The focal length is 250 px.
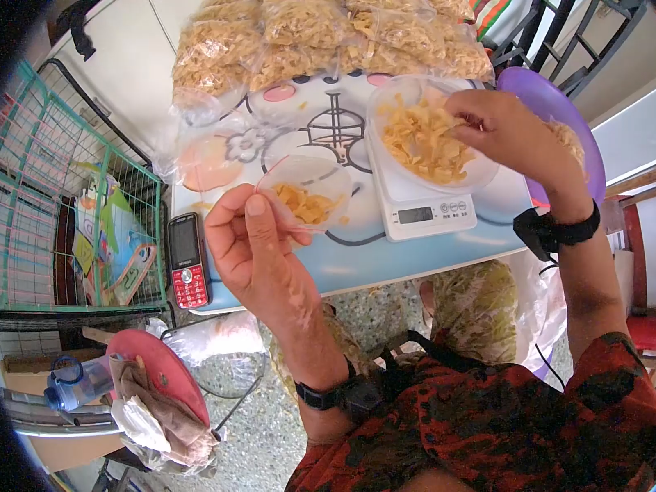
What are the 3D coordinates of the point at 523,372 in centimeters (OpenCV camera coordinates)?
(23.7, 16.0, 21.4)

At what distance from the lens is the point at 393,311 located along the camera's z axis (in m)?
0.812

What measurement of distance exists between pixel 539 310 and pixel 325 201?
406 mm

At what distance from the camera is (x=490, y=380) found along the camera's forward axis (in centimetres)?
23.0

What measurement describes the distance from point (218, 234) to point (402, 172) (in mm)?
194

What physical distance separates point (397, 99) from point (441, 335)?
38.9 centimetres

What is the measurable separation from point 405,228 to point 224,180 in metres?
0.253

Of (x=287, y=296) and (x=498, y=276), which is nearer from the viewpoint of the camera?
(x=287, y=296)

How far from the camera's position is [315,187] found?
28.2 centimetres

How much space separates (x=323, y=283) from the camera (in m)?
0.316

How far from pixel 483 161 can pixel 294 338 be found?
1.022ft

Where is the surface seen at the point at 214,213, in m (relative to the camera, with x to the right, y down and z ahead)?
(-0.087, -0.024, 0.179)

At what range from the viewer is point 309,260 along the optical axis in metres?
0.314

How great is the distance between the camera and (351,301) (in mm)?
817

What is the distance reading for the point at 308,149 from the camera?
0.338 metres

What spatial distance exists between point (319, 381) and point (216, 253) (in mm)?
161

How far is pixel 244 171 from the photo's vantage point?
330mm

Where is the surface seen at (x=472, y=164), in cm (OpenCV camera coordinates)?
(18.4, -10.7, 27.6)

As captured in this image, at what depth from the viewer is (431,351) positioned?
0.415m
